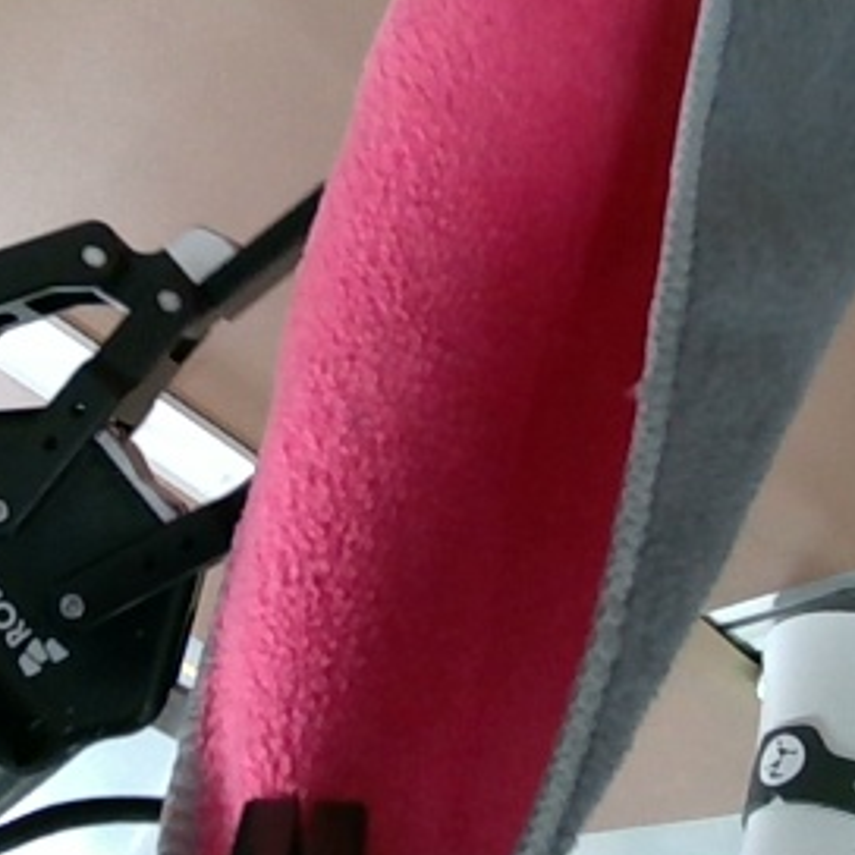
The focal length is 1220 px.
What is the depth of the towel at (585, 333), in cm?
18.8
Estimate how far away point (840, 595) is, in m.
0.84
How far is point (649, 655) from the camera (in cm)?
17.5
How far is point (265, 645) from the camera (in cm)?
17.2
